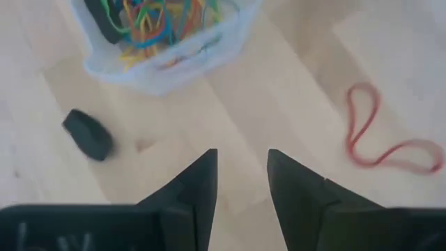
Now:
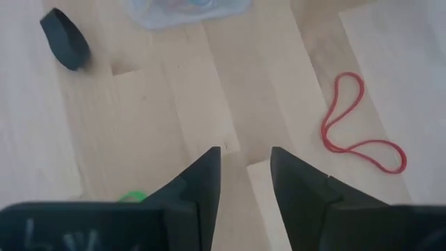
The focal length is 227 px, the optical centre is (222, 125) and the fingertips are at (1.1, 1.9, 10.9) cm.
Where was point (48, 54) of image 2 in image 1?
[76, 150]
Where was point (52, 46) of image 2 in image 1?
[79, 144]
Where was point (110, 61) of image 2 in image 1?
[134, 142]
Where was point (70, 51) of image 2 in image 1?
[95, 143]
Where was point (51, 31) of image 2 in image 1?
[75, 132]
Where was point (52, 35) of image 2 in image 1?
[76, 133]
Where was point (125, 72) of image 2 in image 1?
[149, 147]
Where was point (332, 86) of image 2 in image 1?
[345, 103]
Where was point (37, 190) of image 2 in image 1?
out of view
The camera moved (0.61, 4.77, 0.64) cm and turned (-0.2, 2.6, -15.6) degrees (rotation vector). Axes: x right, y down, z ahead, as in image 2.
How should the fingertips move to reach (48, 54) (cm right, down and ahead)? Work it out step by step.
Same point in image 1: (76, 150)
Lens distortion: small
Without the rotation = (76, 150) rotated by (0.2, -2.6, 15.6) degrees = (60, 107)
Shift in y = 107 - 54 = 53 px
Pixels from centre = 107 - 125 = -18 px
Depth = (focal length * move down - pixels from centre * move ahead) / shift = (227 * 4.77 - (-18) * 0.64) / 53 = (1082.79 - (-11.52)) / 53 = 1094.31 / 53 = 20.6 cm
Right of the camera ≈ -16.0 cm
Down from the camera ≈ -6.6 cm
From the fingertips = (right, down, depth) - fingertips = (-16.0, -6.6, 20.6) - (1.1, 1.9, 10.9) = (-17.1, -8.5, 9.7) cm
Between the fingers? no
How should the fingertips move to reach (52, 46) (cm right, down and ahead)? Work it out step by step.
Same point in image 1: (79, 144)
Lens distortion: small
Without the rotation = (79, 144) rotated by (0.2, -2.6, 15.6) degrees = (65, 102)
Shift in y = 102 - 46 = 56 px
Pixels from centre = 102 - 125 = -23 px
Depth = (focal length * move down - pixels from centre * move ahead) / shift = (227 * 4.77 - (-23) * 0.64) / 56 = (1082.79 - (-14.72)) / 56 = 1097.51 / 56 = 19.6 cm
Right of the camera ≈ -14.9 cm
Down from the camera ≈ -6.9 cm
From the fingertips = (right, down, depth) - fingertips = (-14.9, -6.9, 19.6) - (1.1, 1.9, 10.9) = (-16.0, -8.8, 8.7) cm
Between the fingers? no
